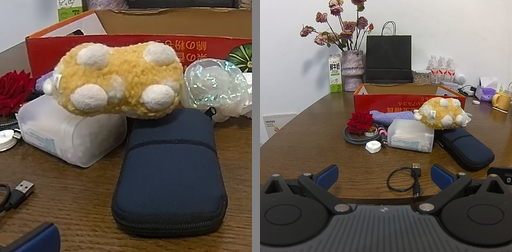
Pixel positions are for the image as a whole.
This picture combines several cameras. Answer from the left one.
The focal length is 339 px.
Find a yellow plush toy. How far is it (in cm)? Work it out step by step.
Position in the image: (120, 80)
Edge pixels: (53, 75), (182, 81)
Size in pixels = √((182 - 53)² + (81 - 75)²) = 129 px
Real size ≈ 9.7 cm
Distance = focal length × real size / size in pixels = 339 × 9.7 / 129 = 25.5 cm
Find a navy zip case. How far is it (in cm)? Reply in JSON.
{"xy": [169, 173], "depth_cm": 22.5}
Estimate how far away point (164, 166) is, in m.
0.23
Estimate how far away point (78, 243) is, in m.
0.21
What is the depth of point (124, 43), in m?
0.38
